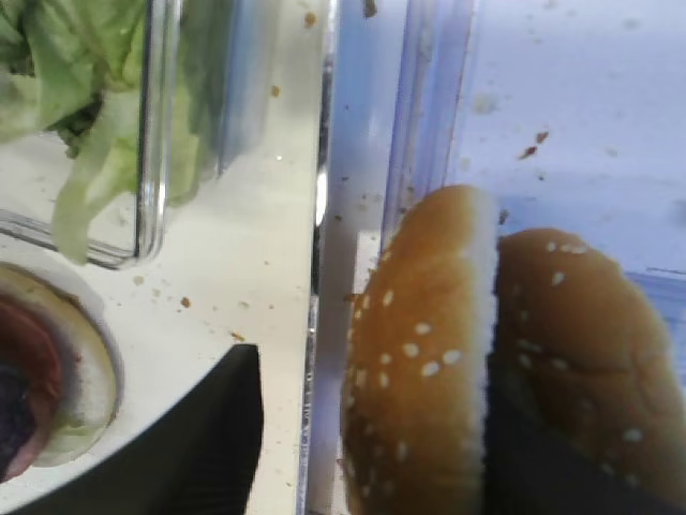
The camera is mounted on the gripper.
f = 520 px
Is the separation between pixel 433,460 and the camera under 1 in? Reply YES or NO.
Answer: NO
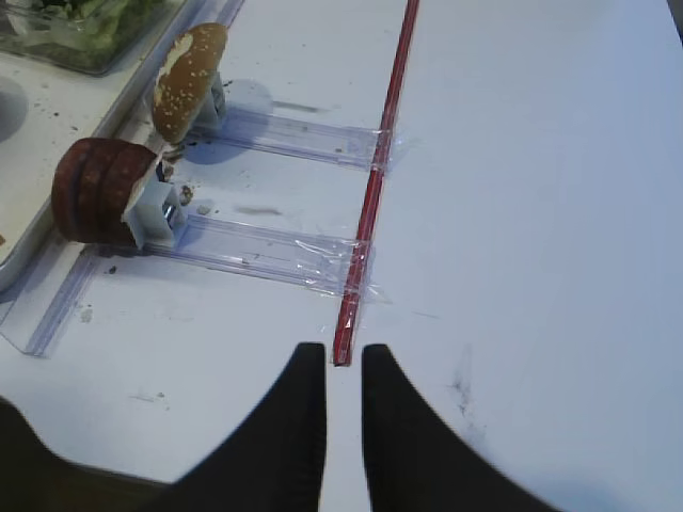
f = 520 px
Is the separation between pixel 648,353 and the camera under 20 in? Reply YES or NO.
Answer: YES
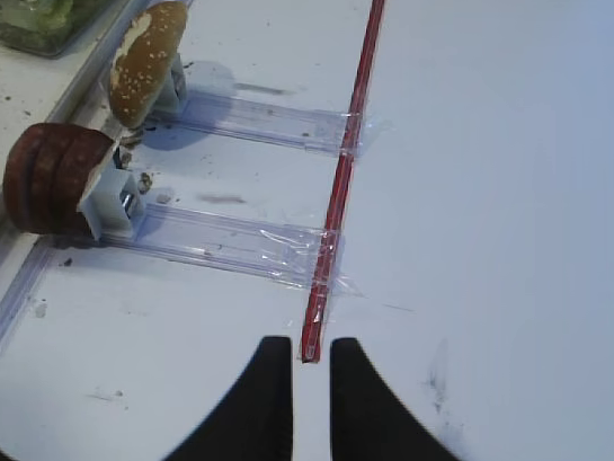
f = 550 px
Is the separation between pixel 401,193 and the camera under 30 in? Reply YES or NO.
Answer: YES
